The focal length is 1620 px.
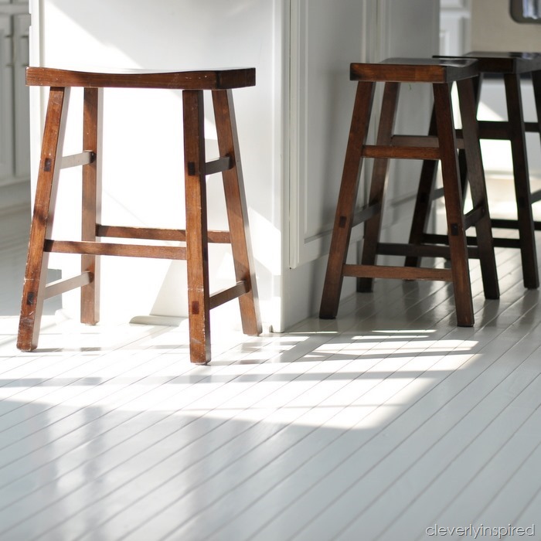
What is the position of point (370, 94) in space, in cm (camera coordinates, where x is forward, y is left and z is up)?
(498, -31, 54)

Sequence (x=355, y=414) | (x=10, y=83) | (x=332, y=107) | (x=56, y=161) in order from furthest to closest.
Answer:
(x=10, y=83) > (x=332, y=107) > (x=56, y=161) > (x=355, y=414)

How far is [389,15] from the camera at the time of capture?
18.9 feet

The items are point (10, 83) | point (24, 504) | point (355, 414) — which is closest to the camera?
point (24, 504)

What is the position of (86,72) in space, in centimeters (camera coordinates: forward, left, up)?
(417, 47, 51)

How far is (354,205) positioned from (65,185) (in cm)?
93

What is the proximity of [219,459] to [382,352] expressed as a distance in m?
1.36

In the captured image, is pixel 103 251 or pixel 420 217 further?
pixel 420 217

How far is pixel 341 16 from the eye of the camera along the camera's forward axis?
5.20m

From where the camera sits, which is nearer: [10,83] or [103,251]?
[103,251]

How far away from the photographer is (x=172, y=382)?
13.3ft

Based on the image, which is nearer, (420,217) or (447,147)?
(447,147)

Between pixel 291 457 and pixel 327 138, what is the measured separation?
6.81ft

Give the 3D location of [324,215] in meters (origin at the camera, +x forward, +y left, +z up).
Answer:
(5.22, -0.18, 0.18)

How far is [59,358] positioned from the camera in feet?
14.4

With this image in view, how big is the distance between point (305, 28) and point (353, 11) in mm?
646

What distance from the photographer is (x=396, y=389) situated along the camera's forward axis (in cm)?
396

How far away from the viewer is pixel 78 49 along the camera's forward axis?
4960mm

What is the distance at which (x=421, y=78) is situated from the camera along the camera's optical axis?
479 centimetres

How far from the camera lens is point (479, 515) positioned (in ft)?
9.24

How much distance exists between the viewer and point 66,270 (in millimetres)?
5213

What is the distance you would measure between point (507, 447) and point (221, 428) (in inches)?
24.7

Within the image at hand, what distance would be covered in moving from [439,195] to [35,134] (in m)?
1.64
